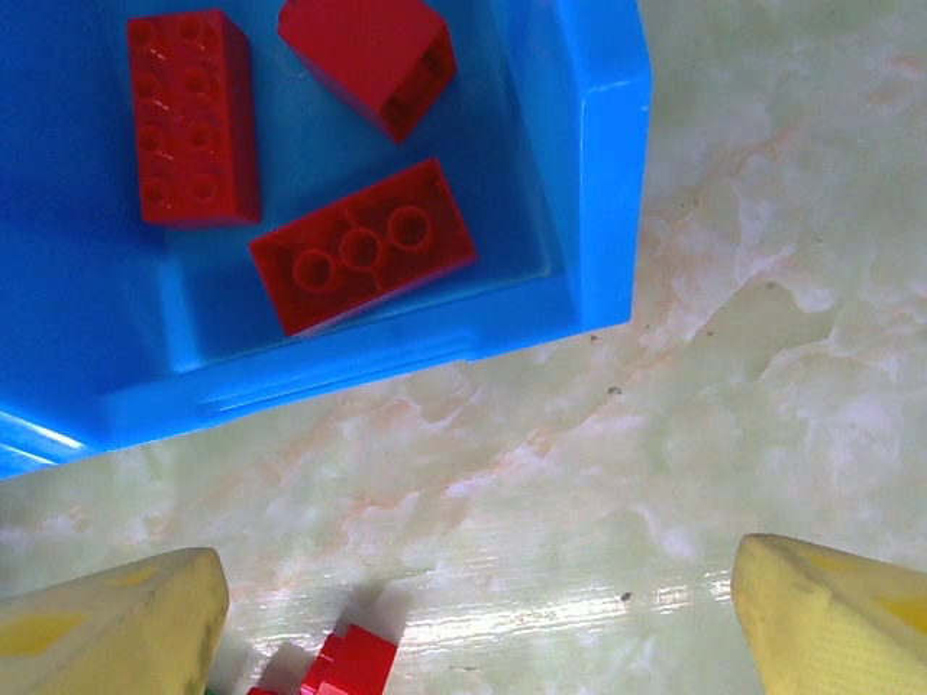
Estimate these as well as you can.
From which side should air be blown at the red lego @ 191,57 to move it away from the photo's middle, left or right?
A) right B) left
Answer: A) right
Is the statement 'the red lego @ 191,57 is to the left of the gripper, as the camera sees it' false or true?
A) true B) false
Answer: A) true
